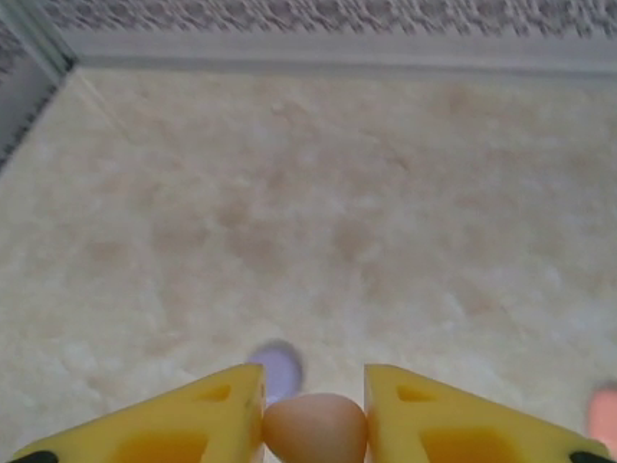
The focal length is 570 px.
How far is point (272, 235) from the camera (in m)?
0.565
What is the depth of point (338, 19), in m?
0.652
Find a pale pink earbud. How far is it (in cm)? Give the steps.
Position in the image: (314, 429)
Edge pixels: (275, 455), (364, 455)
Size in pixels = 364 - 275 = 89 px
True size: about 1.4 cm
Distance = focal length * true size / size in pixels = 570 * 1.4 / 89 = 9.0 cm
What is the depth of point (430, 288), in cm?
49.0
